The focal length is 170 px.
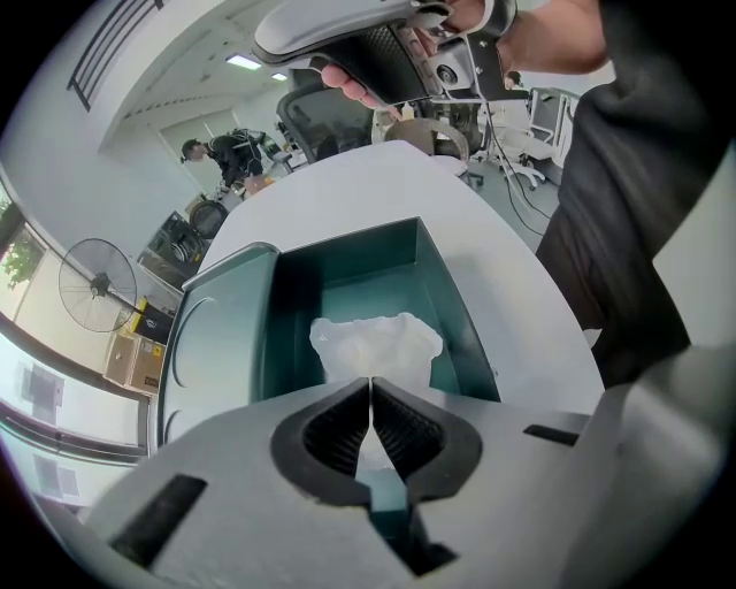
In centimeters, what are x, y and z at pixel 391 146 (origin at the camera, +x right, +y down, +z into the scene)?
(6.3, -40.5, 39.1)

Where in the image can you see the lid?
(212, 335)

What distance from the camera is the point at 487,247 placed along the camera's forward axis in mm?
176

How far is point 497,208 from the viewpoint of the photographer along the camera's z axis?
134.5cm

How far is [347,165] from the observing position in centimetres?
38.0

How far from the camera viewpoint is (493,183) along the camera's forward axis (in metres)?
1.51

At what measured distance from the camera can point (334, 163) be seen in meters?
0.41

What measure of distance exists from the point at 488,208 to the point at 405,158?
24.4 cm

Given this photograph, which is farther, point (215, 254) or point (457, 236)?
point (215, 254)

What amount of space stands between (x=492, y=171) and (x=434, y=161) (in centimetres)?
228.3

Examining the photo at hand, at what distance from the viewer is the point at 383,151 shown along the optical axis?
38.0 centimetres

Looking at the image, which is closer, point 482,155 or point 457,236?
point 457,236

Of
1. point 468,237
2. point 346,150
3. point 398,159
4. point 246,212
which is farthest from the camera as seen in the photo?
point 346,150

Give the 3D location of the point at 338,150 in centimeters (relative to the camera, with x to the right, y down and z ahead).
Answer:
(-16.0, -76.9, 76.5)

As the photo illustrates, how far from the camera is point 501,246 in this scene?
17.1 centimetres

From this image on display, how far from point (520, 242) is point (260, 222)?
480 mm

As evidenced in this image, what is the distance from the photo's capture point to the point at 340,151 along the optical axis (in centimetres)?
76.7

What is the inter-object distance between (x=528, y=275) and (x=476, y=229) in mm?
84

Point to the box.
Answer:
(462, 318)
